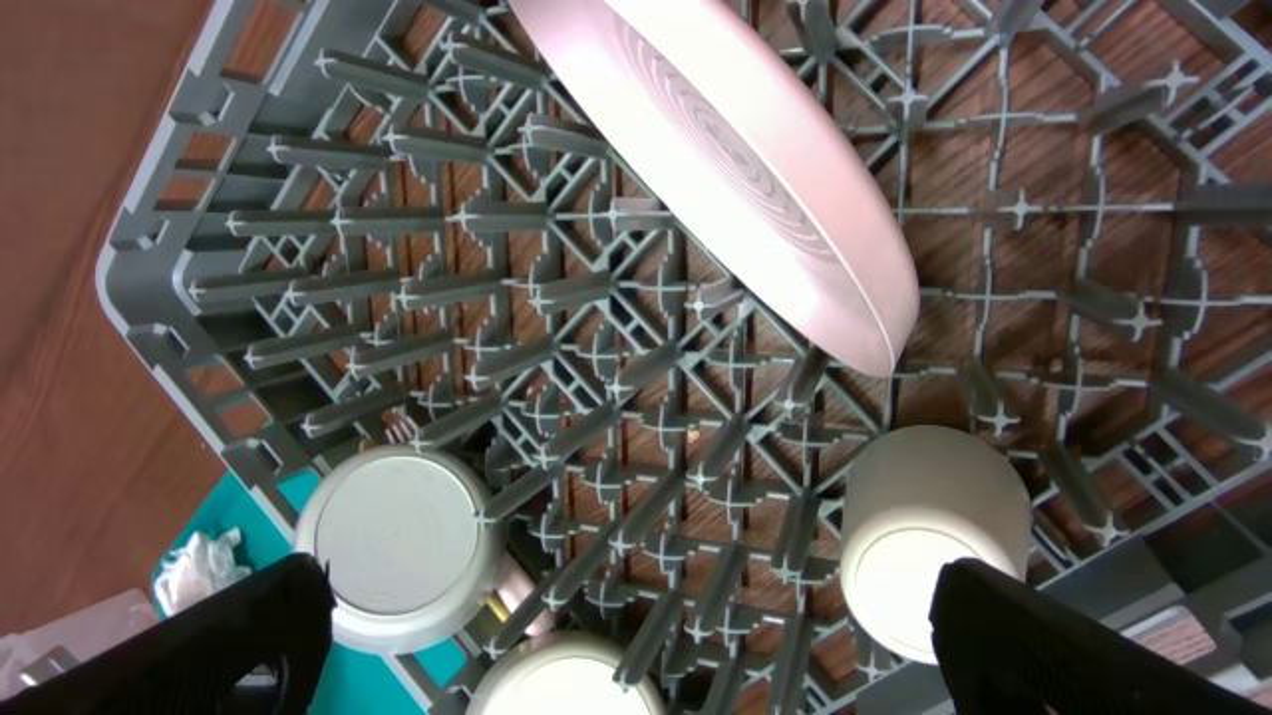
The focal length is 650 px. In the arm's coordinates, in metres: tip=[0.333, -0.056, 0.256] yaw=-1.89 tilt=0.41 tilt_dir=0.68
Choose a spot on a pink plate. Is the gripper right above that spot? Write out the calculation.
Pink plate: at (748, 195)
Going straight down, the gripper lands at: (804, 324)
Gap right in the picture ≈ -0.027 m
Gap up in the picture ≈ 0.064 m
Picture right, in the arm's axes = (cos(yaw), sin(yaw)) = (cos(-1.89), sin(-1.89)) = (-0.314, -0.949)
Picture up, in the arm's axes = (-sin(yaw), cos(yaw)) = (0.949, -0.314)
Move = gap right * picture right + gap up * picture up = -0.027 * (-0.314, -0.949) + 0.064 * (0.949, -0.314) = (0.069, 0.006) m
Goal = tip + move = (0.333, -0.056) + (0.069, 0.006) = (0.402, -0.050) m
Distance to move = sqrt(0.069^2 + 0.006^2) = 0.069 m
Lined up (within 0.02 m)? 0.069 >= 0.02, so no
